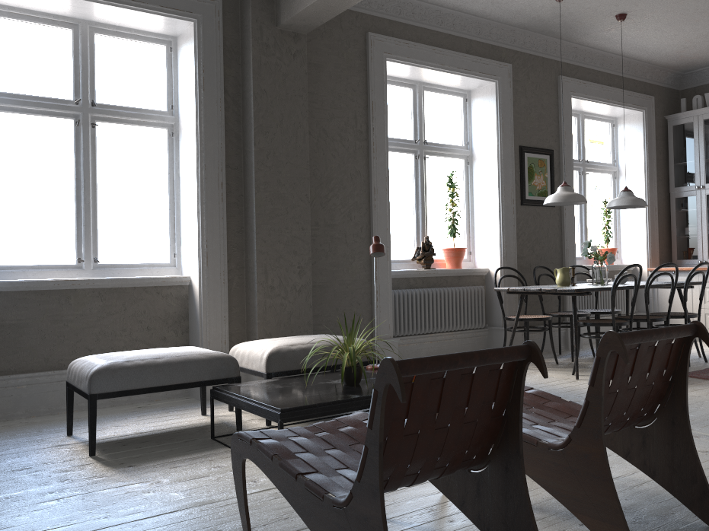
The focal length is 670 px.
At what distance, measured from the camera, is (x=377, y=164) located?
5.83 metres

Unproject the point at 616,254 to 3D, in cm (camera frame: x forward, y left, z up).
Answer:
(834, -330, 14)

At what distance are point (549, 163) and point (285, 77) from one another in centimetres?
325

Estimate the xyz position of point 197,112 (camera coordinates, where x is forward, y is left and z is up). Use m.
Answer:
(5.00, 1.15, 1.12)

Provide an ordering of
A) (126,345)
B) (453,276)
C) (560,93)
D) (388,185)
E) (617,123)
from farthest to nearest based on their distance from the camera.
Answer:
(617,123), (560,93), (453,276), (388,185), (126,345)

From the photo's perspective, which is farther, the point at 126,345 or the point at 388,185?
the point at 388,185

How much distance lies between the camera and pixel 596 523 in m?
2.12

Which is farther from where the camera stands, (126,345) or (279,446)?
(126,345)

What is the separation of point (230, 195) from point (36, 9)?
5.91 feet

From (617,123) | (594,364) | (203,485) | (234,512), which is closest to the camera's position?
(594,364)

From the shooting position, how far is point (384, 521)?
1620mm

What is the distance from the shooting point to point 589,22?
6499mm

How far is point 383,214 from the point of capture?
19.2 ft

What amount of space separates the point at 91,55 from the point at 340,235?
7.54ft

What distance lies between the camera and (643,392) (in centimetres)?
234

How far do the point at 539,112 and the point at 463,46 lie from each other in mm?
1185

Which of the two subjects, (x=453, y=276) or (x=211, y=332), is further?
(x=453, y=276)

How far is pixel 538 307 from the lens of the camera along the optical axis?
6.96m

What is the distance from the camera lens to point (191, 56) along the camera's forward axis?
5.04m

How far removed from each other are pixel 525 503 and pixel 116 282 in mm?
3687

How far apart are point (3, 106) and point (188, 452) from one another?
9.11ft

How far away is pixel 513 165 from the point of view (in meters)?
6.75

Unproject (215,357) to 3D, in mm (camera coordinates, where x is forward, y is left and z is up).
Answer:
(3908, 794, -528)
